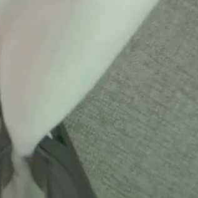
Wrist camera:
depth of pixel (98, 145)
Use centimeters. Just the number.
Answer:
10.9
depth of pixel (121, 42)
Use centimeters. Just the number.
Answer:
10.4
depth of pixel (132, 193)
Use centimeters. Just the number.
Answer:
11.5
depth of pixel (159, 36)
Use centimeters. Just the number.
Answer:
11.2
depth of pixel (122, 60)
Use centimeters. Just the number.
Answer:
10.8
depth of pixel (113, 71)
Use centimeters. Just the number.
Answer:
10.7
